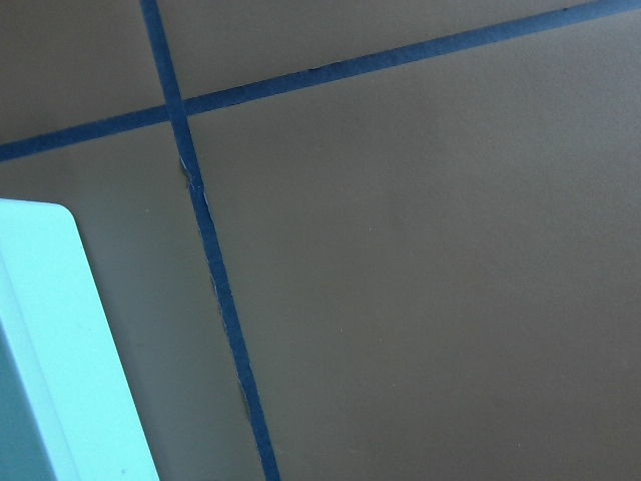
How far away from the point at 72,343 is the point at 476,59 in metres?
0.280

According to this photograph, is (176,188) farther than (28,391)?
Yes

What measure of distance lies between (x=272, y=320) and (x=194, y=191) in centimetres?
9.6

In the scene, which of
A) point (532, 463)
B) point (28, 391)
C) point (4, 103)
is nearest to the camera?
point (28, 391)

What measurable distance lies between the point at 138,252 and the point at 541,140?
0.265 meters

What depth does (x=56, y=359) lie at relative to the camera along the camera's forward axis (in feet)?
0.705

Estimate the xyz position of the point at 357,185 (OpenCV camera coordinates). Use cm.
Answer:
(2.2, -3.4, 29.3)

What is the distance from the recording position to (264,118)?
0.288 m

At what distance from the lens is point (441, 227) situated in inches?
11.71

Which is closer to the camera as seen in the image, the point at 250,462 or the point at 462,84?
the point at 462,84

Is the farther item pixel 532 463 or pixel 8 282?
pixel 532 463

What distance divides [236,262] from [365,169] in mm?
101

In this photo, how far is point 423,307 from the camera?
30.3cm

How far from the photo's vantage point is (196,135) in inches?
11.34

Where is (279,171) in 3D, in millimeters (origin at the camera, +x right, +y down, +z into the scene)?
(-26, -42, 291)

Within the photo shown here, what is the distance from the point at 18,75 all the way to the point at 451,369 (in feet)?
1.084

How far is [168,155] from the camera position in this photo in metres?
0.289

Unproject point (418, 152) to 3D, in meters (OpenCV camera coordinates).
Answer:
(0.061, -0.054, 0.292)

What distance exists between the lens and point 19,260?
0.206 meters

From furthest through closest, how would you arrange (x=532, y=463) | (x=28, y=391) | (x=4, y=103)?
(x=532, y=463) > (x=4, y=103) > (x=28, y=391)

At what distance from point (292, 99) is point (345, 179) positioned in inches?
2.32

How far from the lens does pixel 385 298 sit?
302 mm

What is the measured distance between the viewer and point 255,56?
28.4 cm
